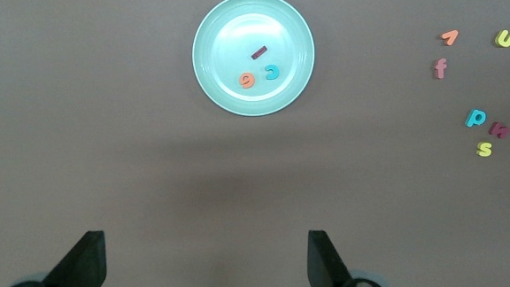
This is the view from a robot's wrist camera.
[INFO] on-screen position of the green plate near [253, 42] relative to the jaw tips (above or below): Above
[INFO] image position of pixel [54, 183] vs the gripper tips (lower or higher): Higher
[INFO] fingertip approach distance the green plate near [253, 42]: 42 centimeters
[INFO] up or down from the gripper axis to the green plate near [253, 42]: Up
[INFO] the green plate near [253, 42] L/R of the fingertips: Right
